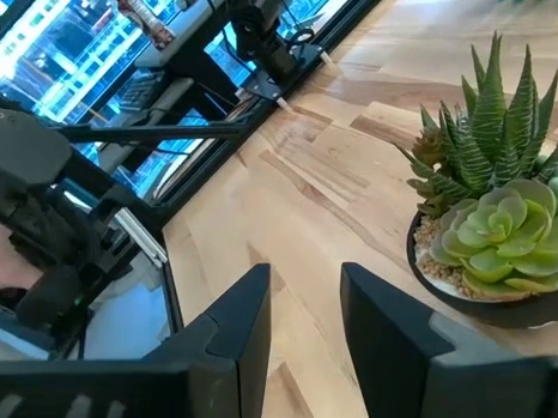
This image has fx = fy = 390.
The forward offset of the plant at (507, 237) from the gripper's fingertips along the gripper's axis is 77 millimeters.
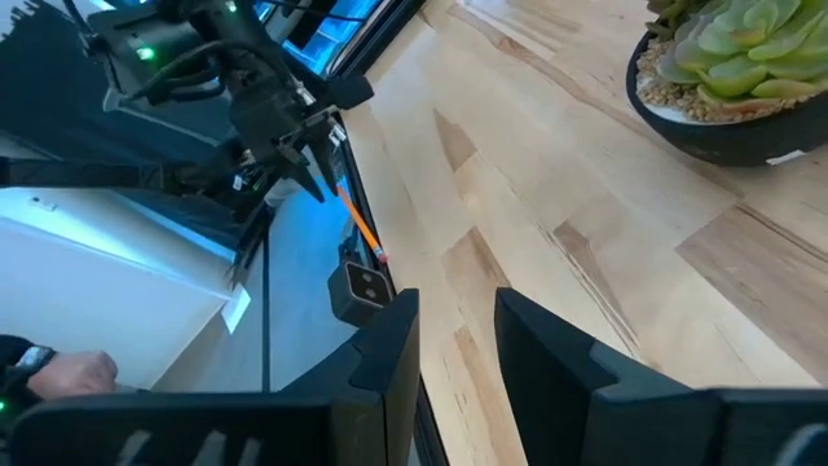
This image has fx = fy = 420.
The forward offset of the plant at (748, 47) from the gripper's fingertips along the gripper's axis is 84 millimeters.
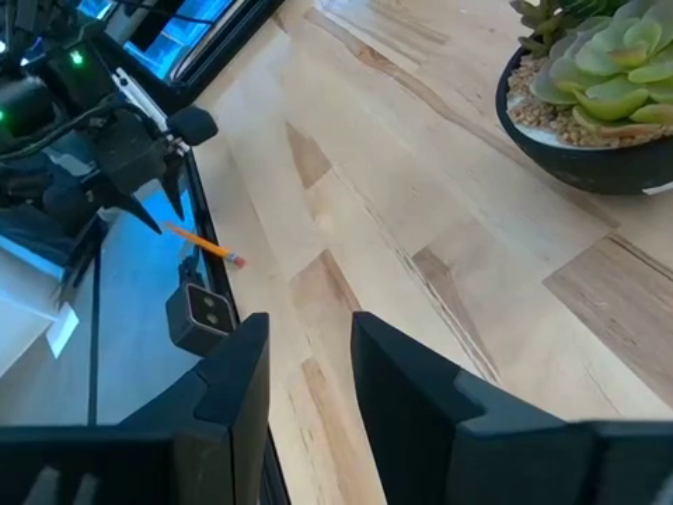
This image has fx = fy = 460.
The forward offset of the plant at (626, 70) from the gripper's fingertips along the gripper's axis is 84 millimeters.
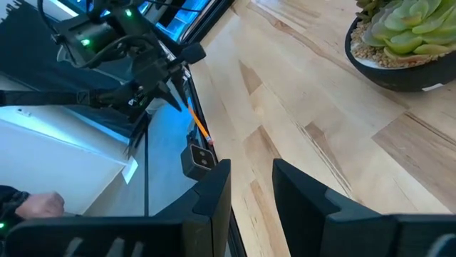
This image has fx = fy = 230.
The forward offset of the plant at (412, 27) from the gripper's fingertips along the gripper's axis is 83 millimeters.
